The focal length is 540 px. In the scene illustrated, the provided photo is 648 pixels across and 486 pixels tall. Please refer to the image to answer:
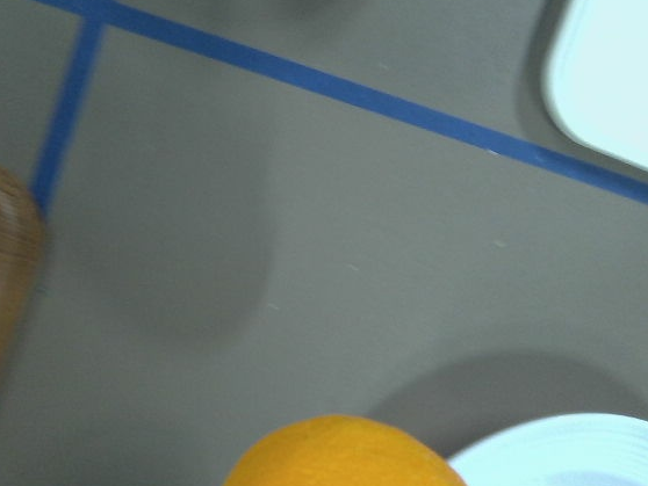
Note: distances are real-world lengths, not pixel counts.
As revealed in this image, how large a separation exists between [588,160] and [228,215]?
179mm

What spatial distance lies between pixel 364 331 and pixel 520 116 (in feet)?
0.421

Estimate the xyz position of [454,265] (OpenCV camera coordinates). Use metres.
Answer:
(0.064, 0.011, 0.265)

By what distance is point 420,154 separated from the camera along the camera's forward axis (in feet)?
0.843

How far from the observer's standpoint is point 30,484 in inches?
9.34

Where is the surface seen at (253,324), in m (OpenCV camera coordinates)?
(-0.033, 0.038, 0.250)

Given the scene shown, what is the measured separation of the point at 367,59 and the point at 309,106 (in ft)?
0.113

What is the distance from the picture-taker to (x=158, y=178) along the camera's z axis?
9.33 inches

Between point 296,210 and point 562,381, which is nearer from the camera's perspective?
point 296,210

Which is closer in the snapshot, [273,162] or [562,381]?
[273,162]

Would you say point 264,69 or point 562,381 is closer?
point 264,69

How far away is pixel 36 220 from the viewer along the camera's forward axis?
226 millimetres

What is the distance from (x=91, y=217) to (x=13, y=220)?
30 mm

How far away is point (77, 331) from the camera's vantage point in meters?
0.236

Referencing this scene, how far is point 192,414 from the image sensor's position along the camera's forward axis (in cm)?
24.8

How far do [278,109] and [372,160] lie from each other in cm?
4.9

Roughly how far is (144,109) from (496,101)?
16.3 centimetres

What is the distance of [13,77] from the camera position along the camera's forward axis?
0.223 m

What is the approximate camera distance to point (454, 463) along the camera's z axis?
23.2 cm

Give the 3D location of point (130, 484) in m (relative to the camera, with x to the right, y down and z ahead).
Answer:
(-0.089, 0.112, 0.246)

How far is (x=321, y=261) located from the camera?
253 mm
